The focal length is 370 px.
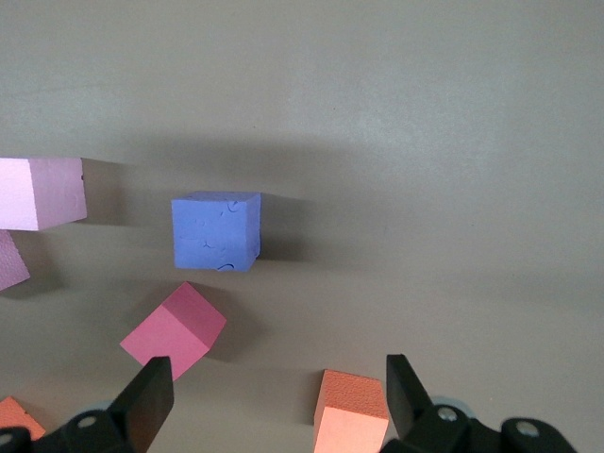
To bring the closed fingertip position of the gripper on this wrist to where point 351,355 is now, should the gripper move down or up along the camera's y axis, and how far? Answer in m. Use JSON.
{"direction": "down", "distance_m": 0.073}

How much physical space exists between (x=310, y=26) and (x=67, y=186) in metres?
0.262

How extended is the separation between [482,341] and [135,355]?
335 millimetres

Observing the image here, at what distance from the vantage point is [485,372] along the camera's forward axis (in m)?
0.375

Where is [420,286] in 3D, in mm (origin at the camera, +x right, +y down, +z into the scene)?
(115, 57, 359)

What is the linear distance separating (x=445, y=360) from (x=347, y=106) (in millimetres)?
272

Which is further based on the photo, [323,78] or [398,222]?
[398,222]

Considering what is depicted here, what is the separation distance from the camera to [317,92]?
1.068 ft

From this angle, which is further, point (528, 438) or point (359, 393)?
point (359, 393)

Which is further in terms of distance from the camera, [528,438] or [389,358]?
[389,358]

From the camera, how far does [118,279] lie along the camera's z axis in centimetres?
37.7

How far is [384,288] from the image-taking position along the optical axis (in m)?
0.362

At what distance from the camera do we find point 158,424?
5.30 inches

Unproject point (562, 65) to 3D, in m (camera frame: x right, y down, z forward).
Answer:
(0.220, -0.139, 0.309)

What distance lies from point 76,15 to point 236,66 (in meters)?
0.149

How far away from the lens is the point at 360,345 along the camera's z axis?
37.7cm

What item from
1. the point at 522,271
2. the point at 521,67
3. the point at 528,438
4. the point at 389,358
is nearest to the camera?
the point at 528,438

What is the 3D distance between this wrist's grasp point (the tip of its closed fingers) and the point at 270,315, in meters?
0.215

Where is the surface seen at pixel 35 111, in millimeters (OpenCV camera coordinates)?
(-255, -111, 344)

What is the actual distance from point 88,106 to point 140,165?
0.234 feet

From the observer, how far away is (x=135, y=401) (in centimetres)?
11.5

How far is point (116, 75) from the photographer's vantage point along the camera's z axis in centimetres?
33.2

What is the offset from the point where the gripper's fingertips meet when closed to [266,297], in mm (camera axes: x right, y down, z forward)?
(-27, 11, 208)

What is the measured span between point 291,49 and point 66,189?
24.0 centimetres

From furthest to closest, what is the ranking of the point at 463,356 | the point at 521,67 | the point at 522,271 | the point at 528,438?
1. the point at 463,356
2. the point at 522,271
3. the point at 521,67
4. the point at 528,438

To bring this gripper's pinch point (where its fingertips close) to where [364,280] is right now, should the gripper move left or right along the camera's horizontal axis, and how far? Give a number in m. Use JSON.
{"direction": "right", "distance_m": 0.071}

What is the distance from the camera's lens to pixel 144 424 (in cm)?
12.3
